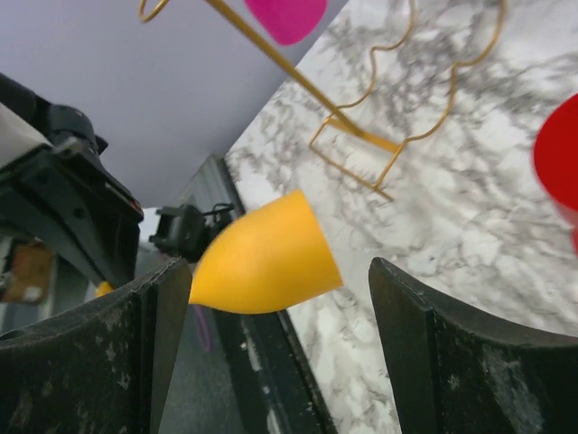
Input: Right or left: which way to slide the gripper toward the marble?
Output: right
Input: Compute the distance along the gripper's forward axis from the finger tips to the marble.
Output: 6.3 in
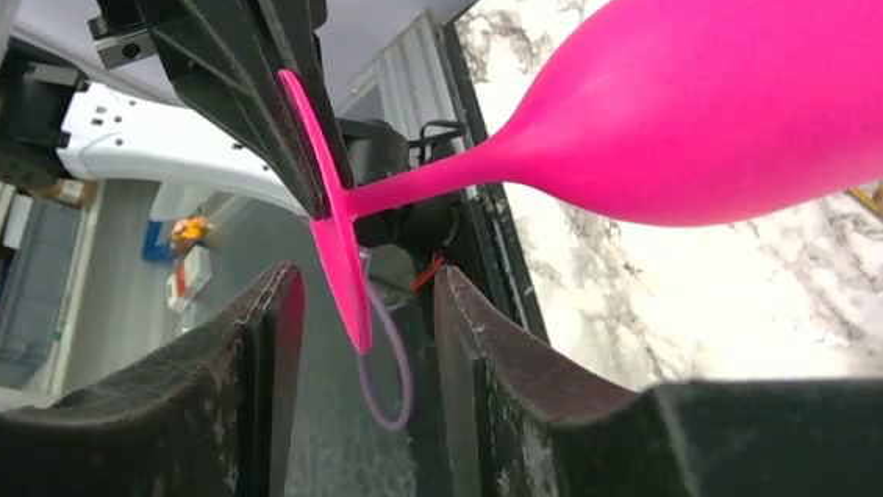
Input: Right or left: which way to slide the gripper toward the marble?
Output: right
Input: Compute the distance along the gripper's forward axis from the finger tips to the marble.
Output: 4.0 in
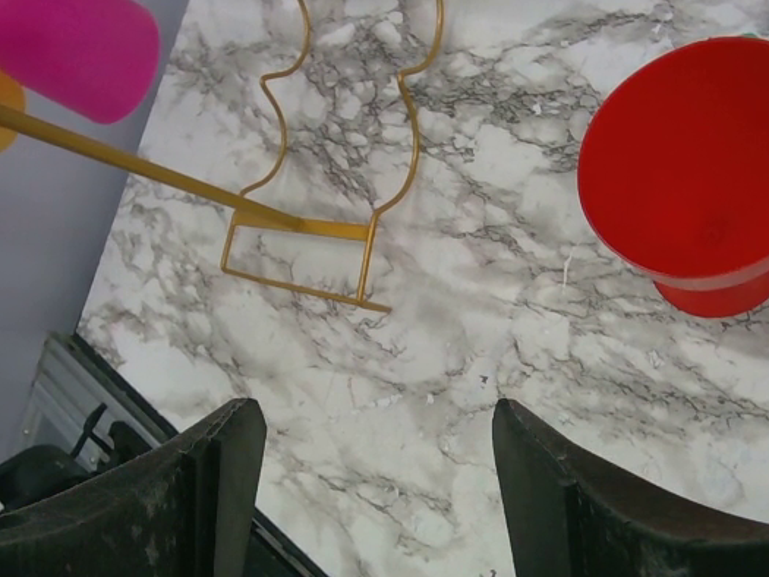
Input: Right or left: which way to slide the gripper toward the pink bowl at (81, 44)?
Output: left
Input: Compute the distance along the gripper's forward axis from the finger tips to the pink bowl.
Output: 10.3 in
